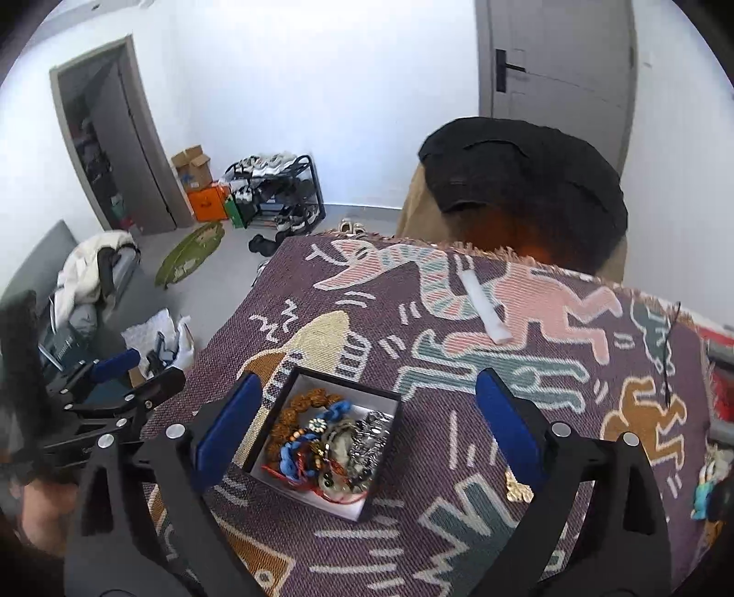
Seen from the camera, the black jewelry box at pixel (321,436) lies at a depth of 22.0 centimeters.
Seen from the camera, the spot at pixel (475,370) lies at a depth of 29.0 centimeters.
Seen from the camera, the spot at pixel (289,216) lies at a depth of 178.7 centimeters.
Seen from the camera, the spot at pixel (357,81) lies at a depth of 123.1 centimeters.
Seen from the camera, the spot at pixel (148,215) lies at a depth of 228.1 centimeters.
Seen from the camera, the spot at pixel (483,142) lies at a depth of 46.0 centimeters.
